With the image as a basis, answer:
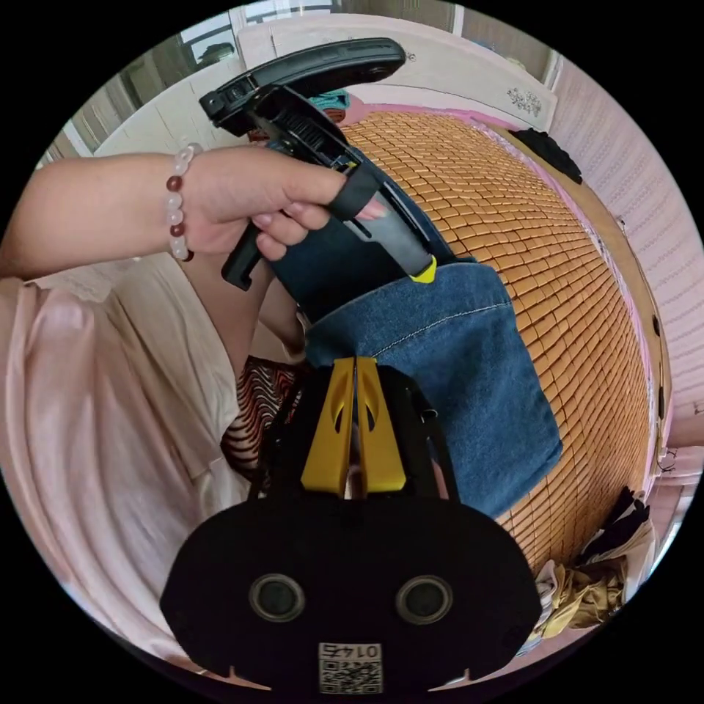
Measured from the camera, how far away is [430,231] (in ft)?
0.881

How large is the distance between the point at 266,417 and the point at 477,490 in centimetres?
32.0

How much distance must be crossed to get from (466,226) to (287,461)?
419 mm

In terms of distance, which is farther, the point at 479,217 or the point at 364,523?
the point at 479,217

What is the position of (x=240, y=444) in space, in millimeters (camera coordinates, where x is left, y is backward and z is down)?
(163, -256, 122)

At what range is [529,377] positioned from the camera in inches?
8.90

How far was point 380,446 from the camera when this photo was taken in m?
0.070

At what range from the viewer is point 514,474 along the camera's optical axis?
0.654 ft

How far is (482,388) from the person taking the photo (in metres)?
0.214

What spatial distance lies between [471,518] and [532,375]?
29.2cm

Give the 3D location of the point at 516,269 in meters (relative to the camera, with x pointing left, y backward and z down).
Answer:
(-0.287, -0.274, -0.158)

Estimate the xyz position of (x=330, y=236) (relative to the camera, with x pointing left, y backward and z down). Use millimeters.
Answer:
(33, -266, -177)

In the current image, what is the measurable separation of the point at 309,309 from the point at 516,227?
1.480 feet

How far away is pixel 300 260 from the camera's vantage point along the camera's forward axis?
269 mm

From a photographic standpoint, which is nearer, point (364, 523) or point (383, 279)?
point (364, 523)

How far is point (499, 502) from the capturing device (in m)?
0.195

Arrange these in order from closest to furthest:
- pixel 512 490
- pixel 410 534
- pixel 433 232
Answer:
1. pixel 410 534
2. pixel 512 490
3. pixel 433 232

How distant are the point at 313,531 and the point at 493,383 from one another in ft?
0.824

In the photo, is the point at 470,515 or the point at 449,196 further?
the point at 449,196

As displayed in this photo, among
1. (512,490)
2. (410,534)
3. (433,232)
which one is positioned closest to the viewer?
(410,534)

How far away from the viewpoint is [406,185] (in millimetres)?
307

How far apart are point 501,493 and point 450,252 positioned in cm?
34.9

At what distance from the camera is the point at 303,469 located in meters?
0.062
